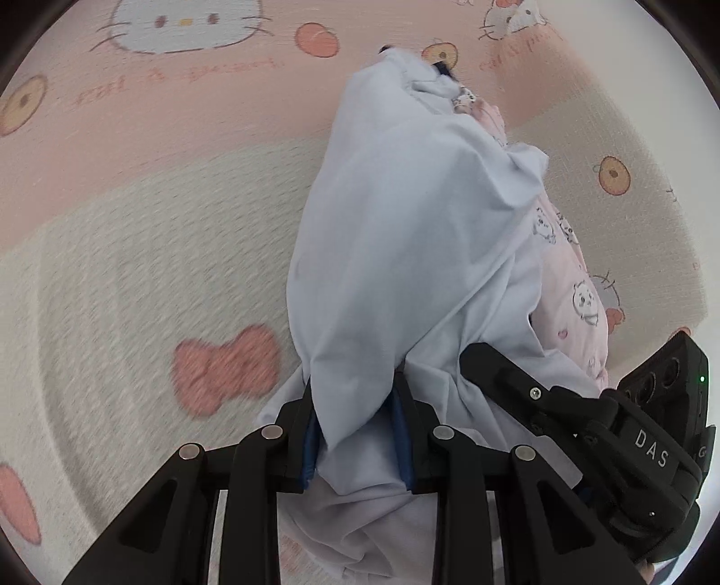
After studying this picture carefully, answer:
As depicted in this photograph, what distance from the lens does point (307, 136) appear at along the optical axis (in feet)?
0.609

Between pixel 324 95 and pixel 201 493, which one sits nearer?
pixel 201 493

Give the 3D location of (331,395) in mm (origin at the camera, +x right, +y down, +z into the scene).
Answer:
(-8, 32, 93)

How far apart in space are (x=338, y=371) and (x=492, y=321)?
80mm

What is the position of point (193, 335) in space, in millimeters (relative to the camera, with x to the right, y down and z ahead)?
(-80, 16, 121)

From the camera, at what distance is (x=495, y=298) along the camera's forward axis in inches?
4.73

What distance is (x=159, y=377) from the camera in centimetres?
10.8

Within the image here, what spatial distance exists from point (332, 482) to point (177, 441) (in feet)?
0.266

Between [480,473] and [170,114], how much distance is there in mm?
271

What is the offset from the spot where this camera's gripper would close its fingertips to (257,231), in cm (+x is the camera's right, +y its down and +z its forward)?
(-5.5, -7.6, 1.8)

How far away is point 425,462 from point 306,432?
0.123 ft

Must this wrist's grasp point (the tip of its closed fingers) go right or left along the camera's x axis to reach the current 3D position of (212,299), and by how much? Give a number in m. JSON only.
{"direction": "left", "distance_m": 0.073}

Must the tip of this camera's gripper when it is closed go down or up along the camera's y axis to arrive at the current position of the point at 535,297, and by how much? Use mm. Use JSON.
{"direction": "up", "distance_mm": 38}

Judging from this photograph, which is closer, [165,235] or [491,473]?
[491,473]

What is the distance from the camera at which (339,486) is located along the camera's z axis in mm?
86

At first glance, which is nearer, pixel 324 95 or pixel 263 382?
pixel 263 382

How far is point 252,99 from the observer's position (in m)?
0.176

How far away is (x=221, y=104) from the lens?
6.37 inches

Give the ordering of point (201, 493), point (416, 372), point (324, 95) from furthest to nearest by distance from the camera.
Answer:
1. point (324, 95)
2. point (416, 372)
3. point (201, 493)

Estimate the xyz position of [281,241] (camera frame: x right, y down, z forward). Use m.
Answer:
(-0.042, -0.035, 0.152)

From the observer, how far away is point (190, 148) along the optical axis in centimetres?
14.2

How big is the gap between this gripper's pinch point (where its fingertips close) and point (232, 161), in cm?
15.4

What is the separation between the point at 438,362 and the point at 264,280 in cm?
9.8

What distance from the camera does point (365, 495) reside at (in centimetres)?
8.5

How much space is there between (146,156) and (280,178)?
100 millimetres

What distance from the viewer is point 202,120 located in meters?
0.151

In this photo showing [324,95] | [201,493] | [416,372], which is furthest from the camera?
[324,95]
